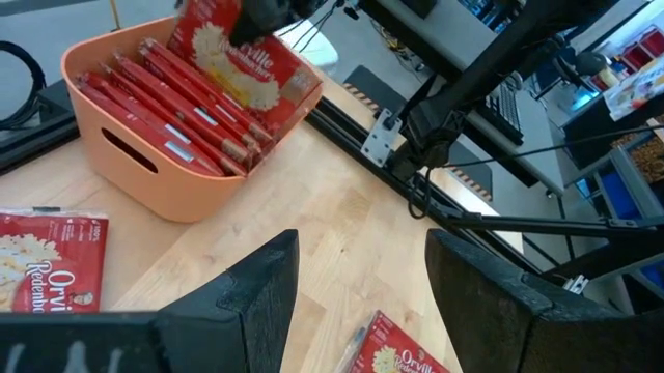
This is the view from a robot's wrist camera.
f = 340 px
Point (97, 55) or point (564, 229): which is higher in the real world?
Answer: Point (564, 229).
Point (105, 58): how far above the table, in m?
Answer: 0.103 m.
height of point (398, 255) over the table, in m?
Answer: 0.000 m.
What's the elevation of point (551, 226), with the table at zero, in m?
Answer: 0.134 m.
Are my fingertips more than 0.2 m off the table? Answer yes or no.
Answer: Yes.
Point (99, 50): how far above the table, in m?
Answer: 0.110 m.
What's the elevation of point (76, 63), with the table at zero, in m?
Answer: 0.109 m.
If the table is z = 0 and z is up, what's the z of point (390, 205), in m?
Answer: 0.000 m.
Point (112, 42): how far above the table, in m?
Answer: 0.113 m.
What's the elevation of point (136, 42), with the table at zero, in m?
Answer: 0.108 m.
